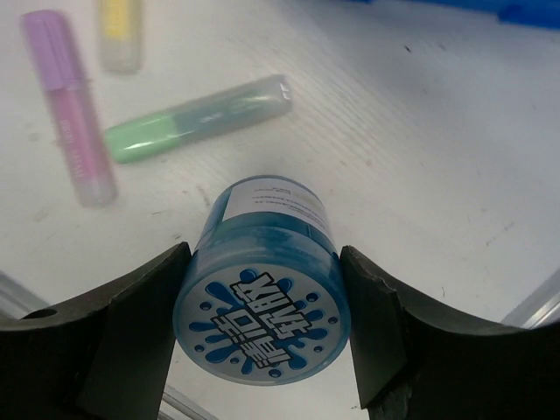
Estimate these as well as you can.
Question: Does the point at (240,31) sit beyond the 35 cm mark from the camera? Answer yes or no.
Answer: No.

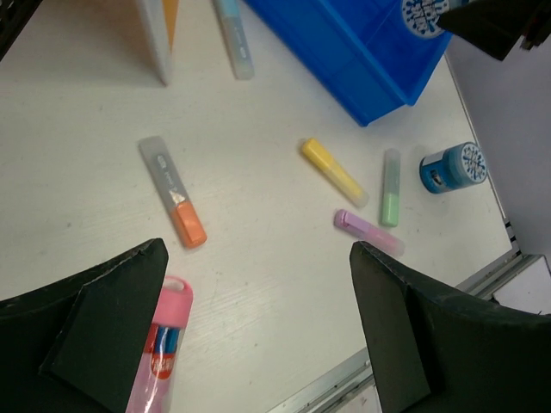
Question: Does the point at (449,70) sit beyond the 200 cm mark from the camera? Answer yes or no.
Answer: No.

